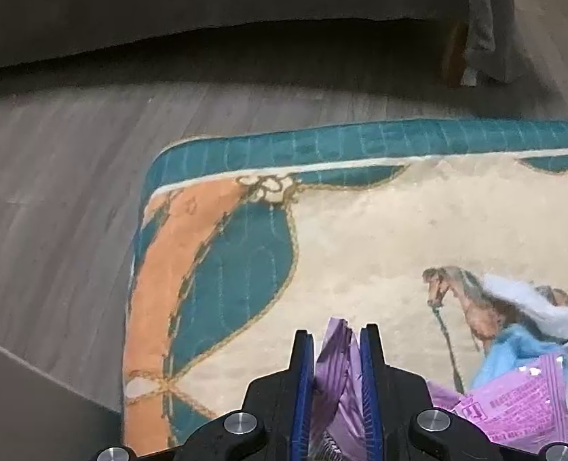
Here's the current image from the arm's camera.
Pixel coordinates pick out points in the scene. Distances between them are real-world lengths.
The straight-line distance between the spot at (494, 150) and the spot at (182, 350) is 29.9 cm.
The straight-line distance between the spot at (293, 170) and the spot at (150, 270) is 13.7 cm.
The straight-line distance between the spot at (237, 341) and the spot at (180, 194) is 13.3 cm.
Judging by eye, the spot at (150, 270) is 29.8 cm from the camera.
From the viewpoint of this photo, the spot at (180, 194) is 33.4 cm away.
